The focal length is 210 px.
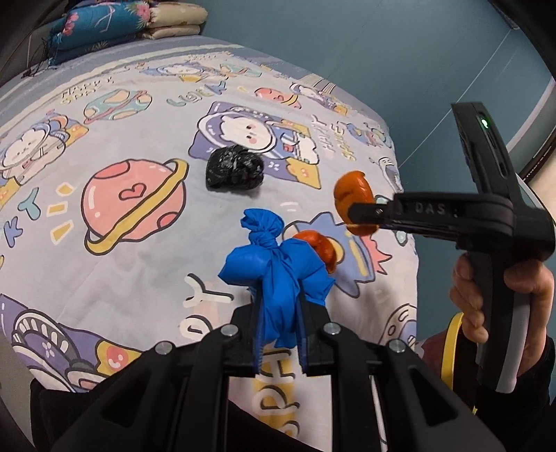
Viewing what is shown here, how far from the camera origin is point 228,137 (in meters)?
0.368

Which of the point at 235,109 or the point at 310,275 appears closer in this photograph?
the point at 310,275

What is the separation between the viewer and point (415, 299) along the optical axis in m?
0.340

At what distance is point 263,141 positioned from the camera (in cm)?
40.2

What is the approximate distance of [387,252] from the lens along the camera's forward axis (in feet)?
1.191

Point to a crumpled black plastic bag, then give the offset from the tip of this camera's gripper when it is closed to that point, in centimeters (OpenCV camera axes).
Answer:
(234, 170), offset (-5.8, -12.3, 14.4)

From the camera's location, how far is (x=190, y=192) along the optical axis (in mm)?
267

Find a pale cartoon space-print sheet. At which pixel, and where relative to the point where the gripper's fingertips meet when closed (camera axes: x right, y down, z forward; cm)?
(115,146), offset (-26.8, -18.3, 12.2)

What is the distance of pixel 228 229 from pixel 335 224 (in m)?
0.181

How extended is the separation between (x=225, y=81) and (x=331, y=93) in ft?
2.240

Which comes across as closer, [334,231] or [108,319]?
[108,319]

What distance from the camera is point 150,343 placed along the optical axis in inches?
5.93

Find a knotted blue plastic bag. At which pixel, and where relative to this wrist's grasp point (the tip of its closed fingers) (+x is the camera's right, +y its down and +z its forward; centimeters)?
(274, 274), offset (-0.2, -1.5, -2.2)

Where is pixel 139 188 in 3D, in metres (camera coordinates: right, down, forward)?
(-0.184, -0.064, 0.235)

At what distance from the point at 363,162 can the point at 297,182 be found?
0.923ft

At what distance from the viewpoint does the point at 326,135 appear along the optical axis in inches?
21.07

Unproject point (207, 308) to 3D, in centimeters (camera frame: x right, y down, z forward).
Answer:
(-7.0, 7.1, 19.4)

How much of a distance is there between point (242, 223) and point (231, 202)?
0.485 ft

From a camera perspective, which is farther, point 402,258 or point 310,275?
point 402,258

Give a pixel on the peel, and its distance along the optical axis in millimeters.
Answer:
[351,193], 196 millimeters

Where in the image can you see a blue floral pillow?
[104, 31]

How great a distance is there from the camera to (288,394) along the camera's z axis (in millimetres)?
170
